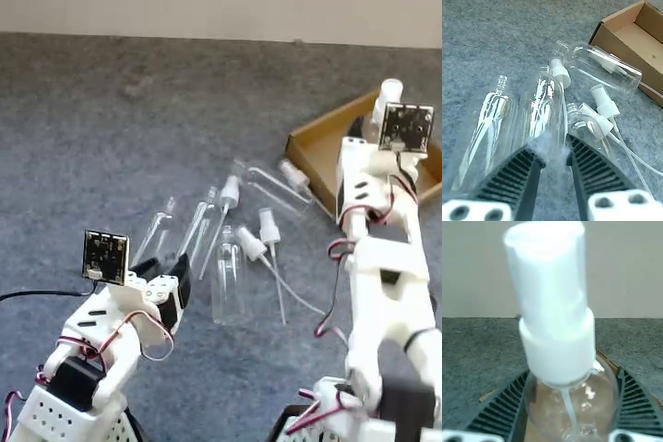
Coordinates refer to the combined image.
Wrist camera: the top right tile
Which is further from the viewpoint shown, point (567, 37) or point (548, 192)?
point (567, 37)

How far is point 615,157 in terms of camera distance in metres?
0.220

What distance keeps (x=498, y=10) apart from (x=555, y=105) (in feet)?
0.632

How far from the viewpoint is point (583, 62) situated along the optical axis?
10.58 inches

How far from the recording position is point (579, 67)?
10.79 inches

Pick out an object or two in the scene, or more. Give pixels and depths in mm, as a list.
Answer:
- bottles (541, 103): 189 mm
- box (627, 35): 362 mm

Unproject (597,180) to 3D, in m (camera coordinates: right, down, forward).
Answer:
(0.020, 0.030, 0.090)

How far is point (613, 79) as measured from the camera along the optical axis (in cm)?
27.2

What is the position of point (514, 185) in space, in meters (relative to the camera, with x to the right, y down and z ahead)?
(-0.017, 0.033, 0.093)

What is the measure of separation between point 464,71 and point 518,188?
0.174 m

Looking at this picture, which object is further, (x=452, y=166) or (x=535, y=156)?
(x=452, y=166)

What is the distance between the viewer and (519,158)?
11.1 cm

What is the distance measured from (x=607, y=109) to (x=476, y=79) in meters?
0.147

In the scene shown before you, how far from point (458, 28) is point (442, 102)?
0.362 ft

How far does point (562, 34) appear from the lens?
31.3 centimetres

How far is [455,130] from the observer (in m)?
0.189

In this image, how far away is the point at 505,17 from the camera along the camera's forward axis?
296mm

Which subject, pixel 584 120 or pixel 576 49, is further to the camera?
pixel 576 49
